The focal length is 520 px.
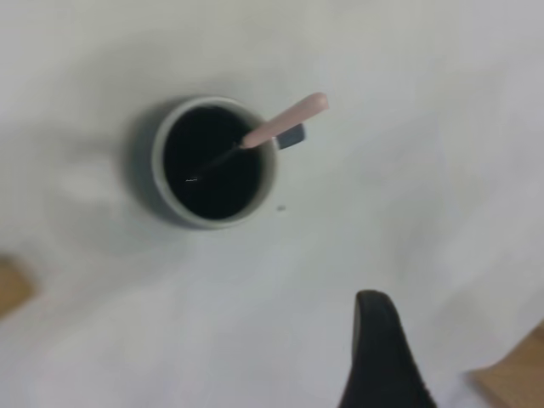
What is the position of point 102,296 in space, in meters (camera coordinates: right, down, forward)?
(-0.130, 0.064, 0.389)

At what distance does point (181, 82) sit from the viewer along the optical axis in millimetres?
403

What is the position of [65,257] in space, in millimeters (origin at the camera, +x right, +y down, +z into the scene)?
(-152, 34, 375)

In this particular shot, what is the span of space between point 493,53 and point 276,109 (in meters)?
0.255

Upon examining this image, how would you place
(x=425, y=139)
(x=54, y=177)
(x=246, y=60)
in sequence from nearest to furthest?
(x=54, y=177)
(x=246, y=60)
(x=425, y=139)

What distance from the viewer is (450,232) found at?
53.2cm

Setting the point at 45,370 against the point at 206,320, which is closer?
the point at 45,370

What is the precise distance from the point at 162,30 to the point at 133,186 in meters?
0.120

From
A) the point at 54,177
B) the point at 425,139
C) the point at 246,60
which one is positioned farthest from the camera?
the point at 425,139

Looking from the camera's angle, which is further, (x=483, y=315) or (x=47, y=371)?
(x=483, y=315)

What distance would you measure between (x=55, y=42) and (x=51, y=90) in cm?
3.3

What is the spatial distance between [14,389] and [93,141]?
7.24 inches

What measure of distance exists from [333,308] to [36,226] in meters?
0.258

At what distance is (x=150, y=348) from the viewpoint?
0.407m

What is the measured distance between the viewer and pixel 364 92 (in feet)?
1.567

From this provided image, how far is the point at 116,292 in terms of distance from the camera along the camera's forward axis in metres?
0.393

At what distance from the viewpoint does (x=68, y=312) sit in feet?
1.245

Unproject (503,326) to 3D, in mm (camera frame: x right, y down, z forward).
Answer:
(245, 127, 572)

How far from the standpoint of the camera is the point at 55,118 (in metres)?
0.367

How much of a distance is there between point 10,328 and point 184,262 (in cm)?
12.8

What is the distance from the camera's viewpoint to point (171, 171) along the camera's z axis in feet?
1.265

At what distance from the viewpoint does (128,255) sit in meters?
0.395

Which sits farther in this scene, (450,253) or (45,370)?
(450,253)
